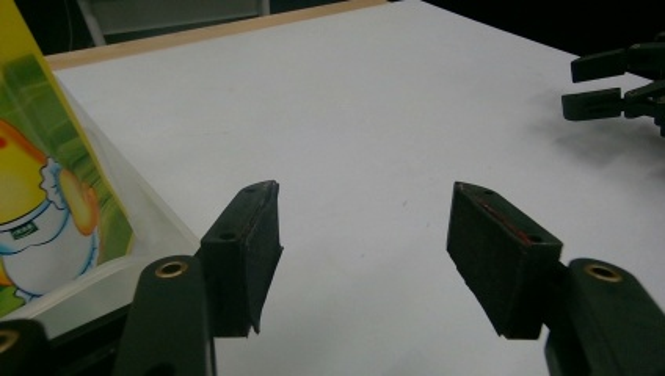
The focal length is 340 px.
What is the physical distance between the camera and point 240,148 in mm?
264

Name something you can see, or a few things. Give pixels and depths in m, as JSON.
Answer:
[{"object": "pouch", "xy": [47, 212], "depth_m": 0.124}]

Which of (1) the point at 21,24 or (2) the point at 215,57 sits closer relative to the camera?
(1) the point at 21,24

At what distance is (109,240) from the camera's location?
0.164 m

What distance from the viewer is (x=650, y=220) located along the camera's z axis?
24.1 cm

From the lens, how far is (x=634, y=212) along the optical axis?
24.5cm

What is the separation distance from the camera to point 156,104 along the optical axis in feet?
0.979

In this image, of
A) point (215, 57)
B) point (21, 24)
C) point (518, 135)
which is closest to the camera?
point (21, 24)

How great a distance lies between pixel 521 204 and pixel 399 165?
0.300 feet

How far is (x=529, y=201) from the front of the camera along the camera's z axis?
0.246 m

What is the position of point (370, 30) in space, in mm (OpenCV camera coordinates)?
(52, -216, 463)

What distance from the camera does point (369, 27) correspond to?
47.2cm

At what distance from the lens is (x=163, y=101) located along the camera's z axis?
11.89 inches

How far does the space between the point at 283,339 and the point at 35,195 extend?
0.117 meters

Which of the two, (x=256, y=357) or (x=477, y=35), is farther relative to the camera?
(x=477, y=35)

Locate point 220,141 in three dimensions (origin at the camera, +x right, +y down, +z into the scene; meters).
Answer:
(-0.089, -0.037, 0.268)

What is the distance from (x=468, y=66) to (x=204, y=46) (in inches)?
12.16

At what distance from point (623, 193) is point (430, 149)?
0.488 feet
